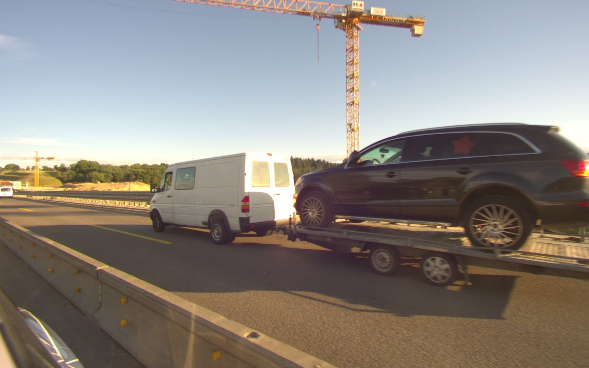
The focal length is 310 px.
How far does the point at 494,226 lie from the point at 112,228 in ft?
39.3

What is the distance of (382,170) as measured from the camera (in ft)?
16.6

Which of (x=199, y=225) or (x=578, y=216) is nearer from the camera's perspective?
(x=578, y=216)

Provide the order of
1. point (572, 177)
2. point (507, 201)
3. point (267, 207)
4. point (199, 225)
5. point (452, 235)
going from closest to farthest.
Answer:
point (572, 177), point (507, 201), point (452, 235), point (267, 207), point (199, 225)

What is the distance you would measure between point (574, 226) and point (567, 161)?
29.9 inches

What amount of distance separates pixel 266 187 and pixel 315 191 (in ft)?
3.89

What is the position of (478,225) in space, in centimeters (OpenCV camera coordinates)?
(252, 55, 409)

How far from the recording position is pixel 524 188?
12.2ft

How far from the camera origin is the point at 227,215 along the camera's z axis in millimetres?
7612

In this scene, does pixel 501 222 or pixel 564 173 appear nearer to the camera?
pixel 564 173

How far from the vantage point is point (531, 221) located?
12.3 feet

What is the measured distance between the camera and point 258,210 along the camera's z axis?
22.4 ft

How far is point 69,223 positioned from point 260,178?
35.9ft

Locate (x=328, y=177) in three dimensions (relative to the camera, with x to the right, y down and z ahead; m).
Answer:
(0.95, -0.14, 7.57)

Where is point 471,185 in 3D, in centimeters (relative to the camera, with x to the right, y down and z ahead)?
(243, 4, 411)

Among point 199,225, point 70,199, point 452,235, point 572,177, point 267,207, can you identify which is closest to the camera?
point 572,177

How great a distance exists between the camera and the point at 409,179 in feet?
15.3

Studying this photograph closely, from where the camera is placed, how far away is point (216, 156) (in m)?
8.10

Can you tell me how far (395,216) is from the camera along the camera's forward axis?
4844mm

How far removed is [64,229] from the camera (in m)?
11.2

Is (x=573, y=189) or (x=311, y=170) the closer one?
(x=573, y=189)

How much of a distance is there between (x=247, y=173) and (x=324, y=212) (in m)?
2.05

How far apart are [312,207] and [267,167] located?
1356 mm
